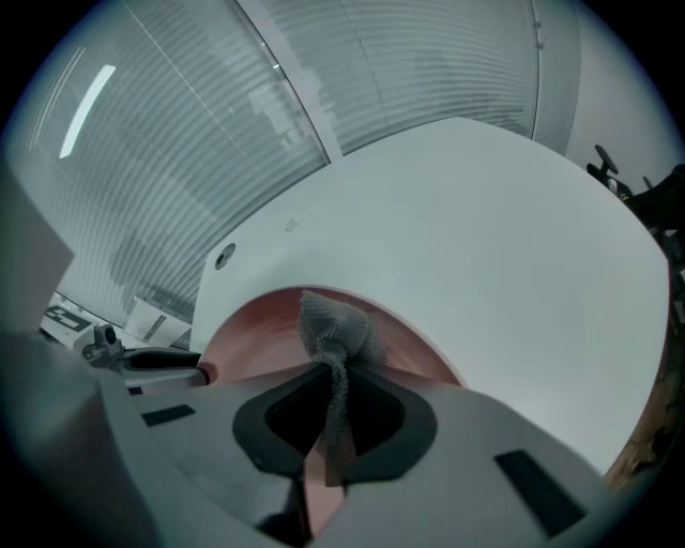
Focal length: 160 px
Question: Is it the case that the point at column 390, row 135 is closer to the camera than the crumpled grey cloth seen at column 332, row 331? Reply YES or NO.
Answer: NO.

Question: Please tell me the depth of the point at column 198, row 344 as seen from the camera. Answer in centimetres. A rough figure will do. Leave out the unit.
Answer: 20

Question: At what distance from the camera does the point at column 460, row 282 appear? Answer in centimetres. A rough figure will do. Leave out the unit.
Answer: 11

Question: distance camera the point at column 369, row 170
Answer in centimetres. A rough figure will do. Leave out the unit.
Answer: 24

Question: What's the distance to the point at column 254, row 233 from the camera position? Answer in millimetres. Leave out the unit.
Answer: 285

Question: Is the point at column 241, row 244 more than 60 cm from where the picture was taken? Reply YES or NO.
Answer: NO.

